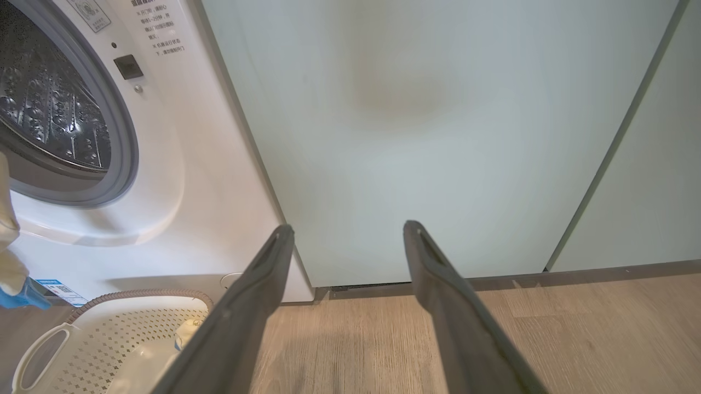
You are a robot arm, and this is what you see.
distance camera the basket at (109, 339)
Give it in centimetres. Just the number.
48.1

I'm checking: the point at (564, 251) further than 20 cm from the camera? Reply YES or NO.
YES

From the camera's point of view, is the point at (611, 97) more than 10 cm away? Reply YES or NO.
YES

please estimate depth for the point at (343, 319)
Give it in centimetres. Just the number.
53.4

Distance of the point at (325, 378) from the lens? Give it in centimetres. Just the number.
45.6

